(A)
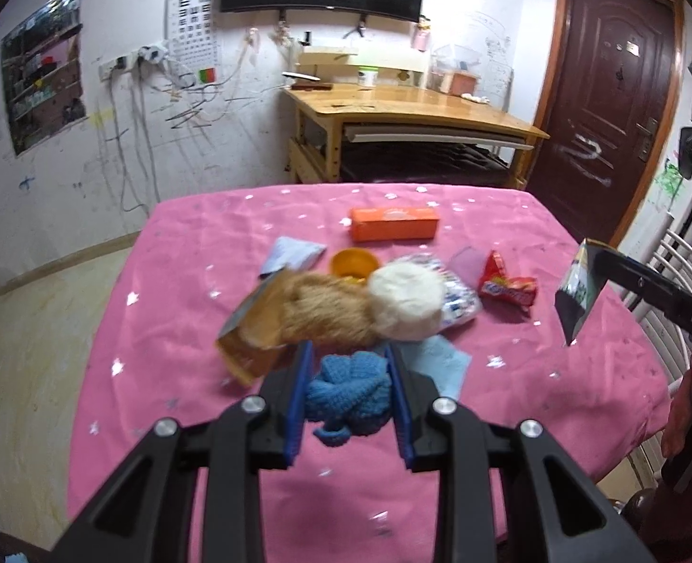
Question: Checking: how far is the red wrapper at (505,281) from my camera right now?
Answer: It's roughly 22.5 cm from the lens.

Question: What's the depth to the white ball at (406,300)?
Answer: I'd say 17.5 cm.

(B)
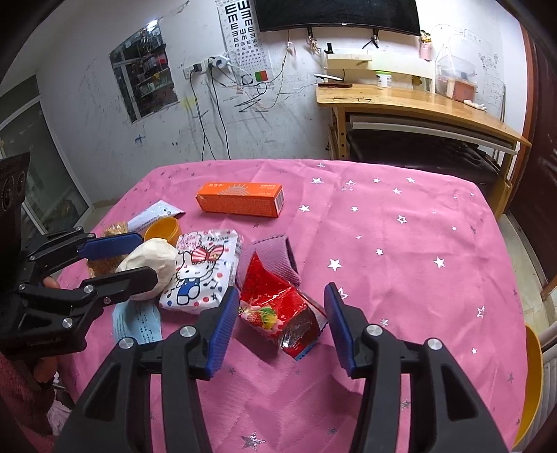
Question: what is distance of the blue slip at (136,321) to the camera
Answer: Its depth is about 13.1 cm.

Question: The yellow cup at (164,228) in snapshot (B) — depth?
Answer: The depth is 20.6 cm.

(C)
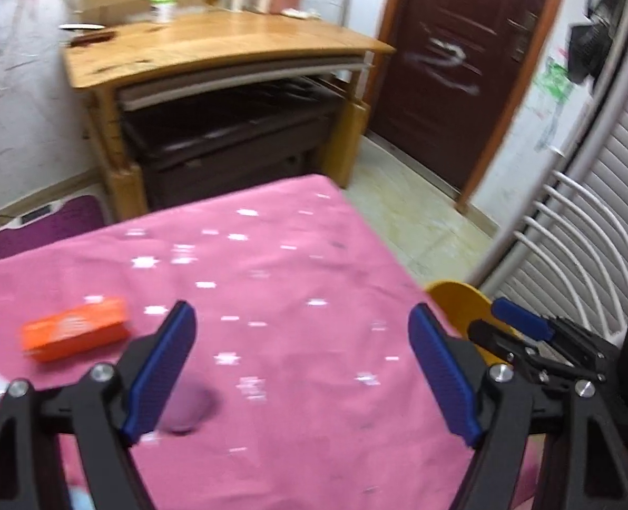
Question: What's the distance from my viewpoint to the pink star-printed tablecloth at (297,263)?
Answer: Roughly 29.7 cm from the viewpoint.

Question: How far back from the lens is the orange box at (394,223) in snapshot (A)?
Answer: Its depth is about 28.1 cm.

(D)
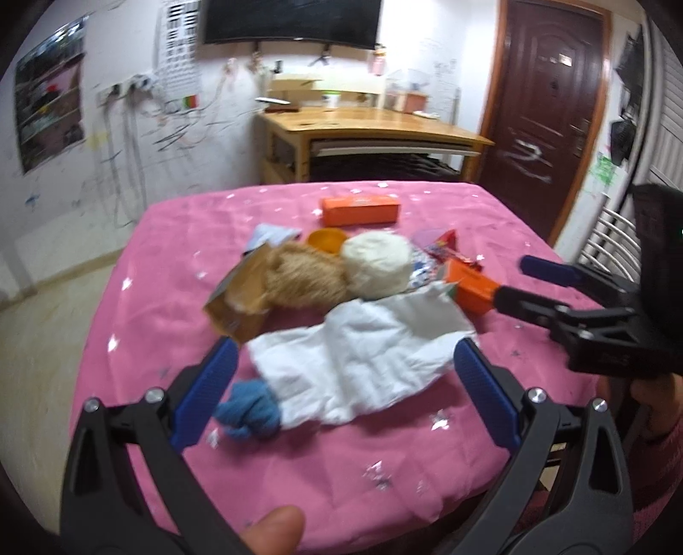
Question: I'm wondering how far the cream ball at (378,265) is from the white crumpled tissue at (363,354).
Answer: 6.0 cm

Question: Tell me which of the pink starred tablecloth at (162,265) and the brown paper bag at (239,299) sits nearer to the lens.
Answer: The brown paper bag is closer to the camera.

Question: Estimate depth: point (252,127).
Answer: Its depth is about 123.3 cm.

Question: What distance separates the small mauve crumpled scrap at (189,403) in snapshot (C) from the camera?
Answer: Its depth is about 19.8 cm.

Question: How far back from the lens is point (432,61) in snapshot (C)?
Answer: Around 146.0 cm.

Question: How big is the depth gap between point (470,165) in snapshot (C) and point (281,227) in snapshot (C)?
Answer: Approximately 127.5 cm.

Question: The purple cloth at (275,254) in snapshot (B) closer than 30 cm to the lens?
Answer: Yes.

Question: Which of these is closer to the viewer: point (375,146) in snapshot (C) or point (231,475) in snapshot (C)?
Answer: Going with point (231,475) in snapshot (C).

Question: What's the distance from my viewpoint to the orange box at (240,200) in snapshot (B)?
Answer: Depth: 20.6 cm.

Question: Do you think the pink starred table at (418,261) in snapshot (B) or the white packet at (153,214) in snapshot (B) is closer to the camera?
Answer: Should be the pink starred table.

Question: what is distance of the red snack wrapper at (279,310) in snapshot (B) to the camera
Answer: Around 11.7 cm.

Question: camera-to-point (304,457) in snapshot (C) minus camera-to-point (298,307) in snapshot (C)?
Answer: About -7.8 cm.

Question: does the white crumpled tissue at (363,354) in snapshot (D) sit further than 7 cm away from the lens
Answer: Yes.

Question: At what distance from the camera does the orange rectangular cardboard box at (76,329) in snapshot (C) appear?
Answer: 18.5 cm from the camera.

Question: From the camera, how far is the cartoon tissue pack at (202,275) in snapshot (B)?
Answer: I'd estimate 14.7 cm.

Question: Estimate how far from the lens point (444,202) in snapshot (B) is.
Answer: About 18.1 cm.

